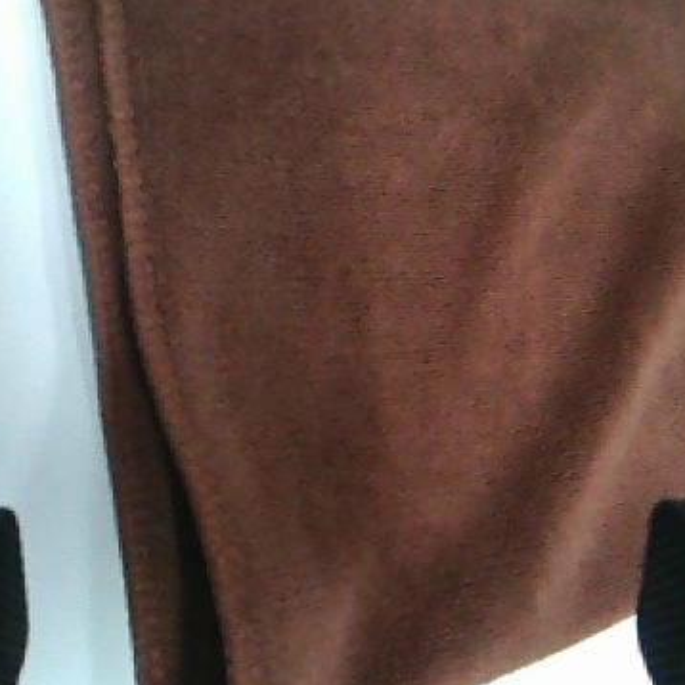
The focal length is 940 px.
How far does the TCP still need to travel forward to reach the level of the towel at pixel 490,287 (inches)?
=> 4.1 in
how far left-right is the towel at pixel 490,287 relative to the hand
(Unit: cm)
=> right: 3.8 cm
